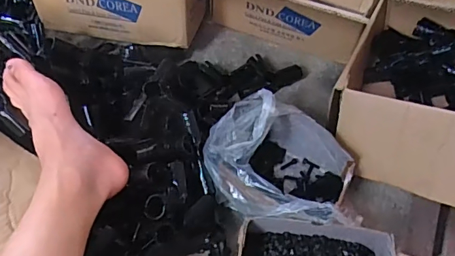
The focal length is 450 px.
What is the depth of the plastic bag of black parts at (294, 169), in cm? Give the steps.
Edge pixels: (204, 158), (352, 158)
Physical span ≈ 23.4 cm
Apparent span = 352 - 204 = 148 px
Distance = focal length * physical span / apparent span = 450 * 23.4 / 148 = 71.1 cm
